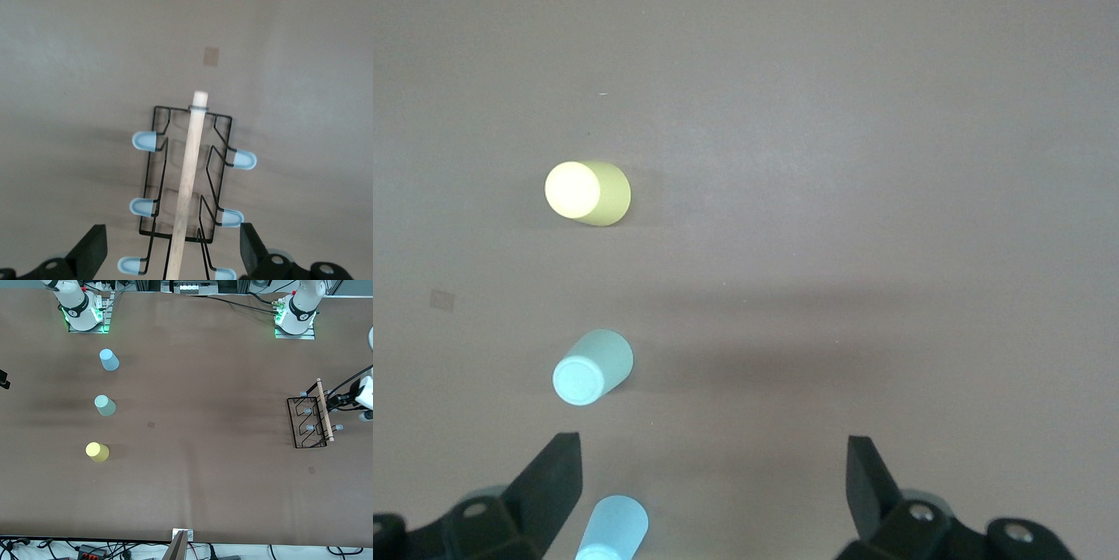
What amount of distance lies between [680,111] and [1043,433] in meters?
0.600

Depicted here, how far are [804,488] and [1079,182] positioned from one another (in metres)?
0.501

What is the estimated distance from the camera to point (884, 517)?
0.371 ft

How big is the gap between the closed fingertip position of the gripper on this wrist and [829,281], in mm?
401

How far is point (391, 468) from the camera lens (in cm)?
59.1

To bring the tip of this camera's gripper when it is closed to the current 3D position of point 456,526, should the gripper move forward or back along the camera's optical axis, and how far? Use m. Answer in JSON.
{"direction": "back", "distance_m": 0.064}

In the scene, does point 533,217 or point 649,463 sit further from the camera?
point 649,463

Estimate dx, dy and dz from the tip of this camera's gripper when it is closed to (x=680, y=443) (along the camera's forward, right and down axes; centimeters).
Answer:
(41.5, -7.8, 14.9)

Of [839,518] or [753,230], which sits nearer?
[753,230]

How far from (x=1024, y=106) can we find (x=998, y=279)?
20.1 cm

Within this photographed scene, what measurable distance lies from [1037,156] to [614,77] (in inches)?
19.65

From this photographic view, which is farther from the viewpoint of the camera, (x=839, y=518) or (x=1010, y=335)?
(x=839, y=518)

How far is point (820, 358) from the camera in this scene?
22.01 inches

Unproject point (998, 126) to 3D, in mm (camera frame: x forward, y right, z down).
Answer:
(516, 288, -179)

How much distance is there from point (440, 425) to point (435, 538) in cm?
59.7

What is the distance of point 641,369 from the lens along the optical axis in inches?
22.29

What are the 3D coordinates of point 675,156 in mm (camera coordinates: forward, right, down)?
(528, -86, -146)

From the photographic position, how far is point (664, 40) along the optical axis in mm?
510

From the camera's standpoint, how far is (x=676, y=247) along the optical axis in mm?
544

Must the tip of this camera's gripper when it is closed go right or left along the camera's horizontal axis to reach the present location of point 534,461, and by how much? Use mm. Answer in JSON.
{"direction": "left", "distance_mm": 52}

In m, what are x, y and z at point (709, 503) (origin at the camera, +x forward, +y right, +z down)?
(0.590, -0.052, 0.291)

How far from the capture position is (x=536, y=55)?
20.27 inches

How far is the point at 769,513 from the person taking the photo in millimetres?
591

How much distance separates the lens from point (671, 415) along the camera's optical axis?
1.884ft

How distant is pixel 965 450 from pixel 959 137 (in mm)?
389
